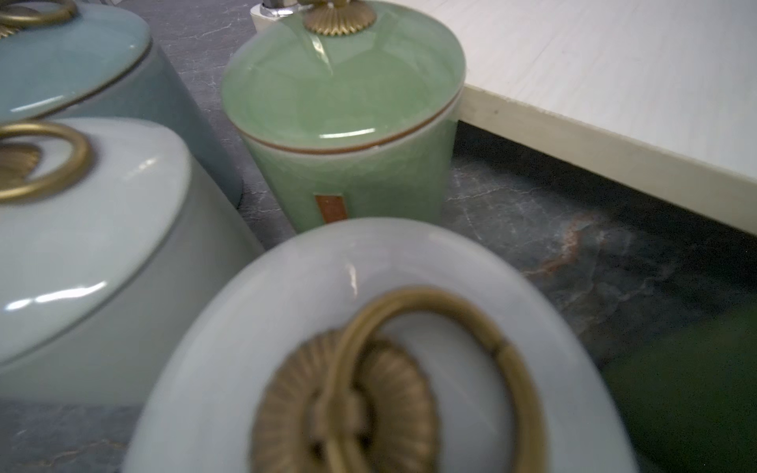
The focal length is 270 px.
Along where the gripper points, the separation between its tips and the green canister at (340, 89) is 0.018 metres.
In this camera frame, the fingers aim at the green canister once they move up.
The left-right offset of the green canister with respect to the end effector is 0.011 metres to the left.
